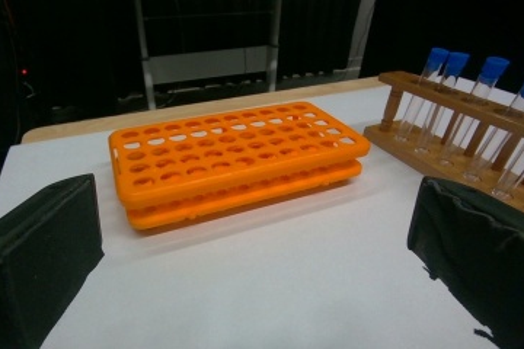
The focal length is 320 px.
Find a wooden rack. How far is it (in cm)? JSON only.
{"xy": [488, 112], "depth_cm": 28.1}
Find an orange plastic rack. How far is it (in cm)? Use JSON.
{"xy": [201, 165], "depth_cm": 28.2}
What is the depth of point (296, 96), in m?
0.608
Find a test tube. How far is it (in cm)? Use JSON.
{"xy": [437, 57], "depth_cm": 31.9}
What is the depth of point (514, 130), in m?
0.262
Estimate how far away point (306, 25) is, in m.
2.382
